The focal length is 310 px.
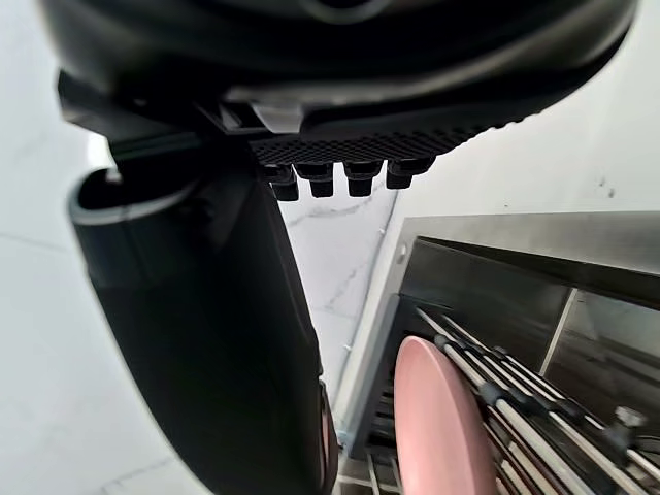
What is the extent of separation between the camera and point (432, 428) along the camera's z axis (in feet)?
0.925

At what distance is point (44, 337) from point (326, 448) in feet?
1.999

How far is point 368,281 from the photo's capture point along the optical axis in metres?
0.508

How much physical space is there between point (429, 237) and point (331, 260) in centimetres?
21.6

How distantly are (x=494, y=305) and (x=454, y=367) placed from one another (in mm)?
116

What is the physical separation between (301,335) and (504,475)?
0.175 metres

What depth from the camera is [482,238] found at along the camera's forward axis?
211mm

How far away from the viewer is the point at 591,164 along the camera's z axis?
171 mm

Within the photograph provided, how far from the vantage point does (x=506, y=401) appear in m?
0.180

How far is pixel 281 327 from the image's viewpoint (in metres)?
0.064

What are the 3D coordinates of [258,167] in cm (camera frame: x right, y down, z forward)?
(-1.7, -1.8, 6.7)

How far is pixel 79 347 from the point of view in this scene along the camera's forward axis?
1.612ft

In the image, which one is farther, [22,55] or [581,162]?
[22,55]

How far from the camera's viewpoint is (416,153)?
0.268 feet

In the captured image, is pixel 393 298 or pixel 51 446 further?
pixel 51 446

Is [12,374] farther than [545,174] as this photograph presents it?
Yes

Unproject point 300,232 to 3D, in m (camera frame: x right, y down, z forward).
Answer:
(-0.056, -0.030, 0.497)
